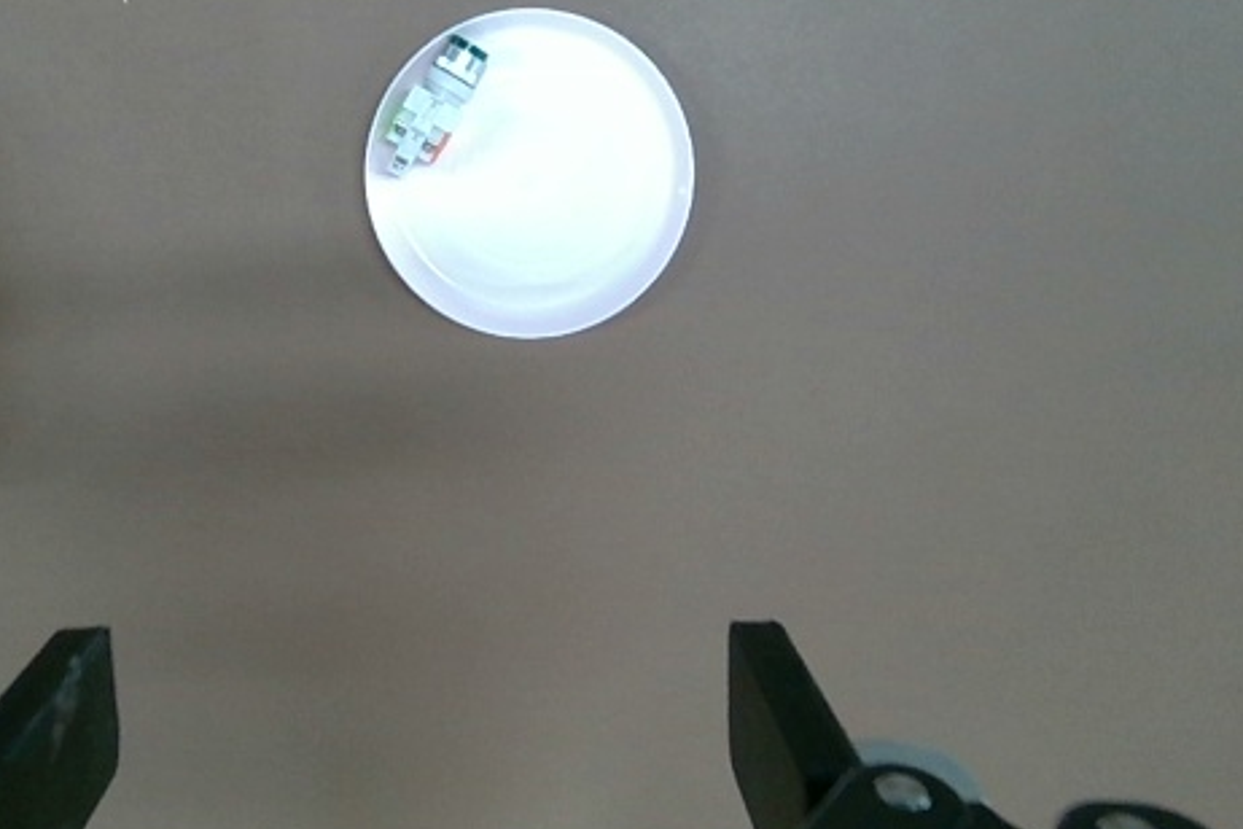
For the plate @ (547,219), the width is 7.3 inches.
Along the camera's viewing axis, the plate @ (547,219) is 23.7 inches out.
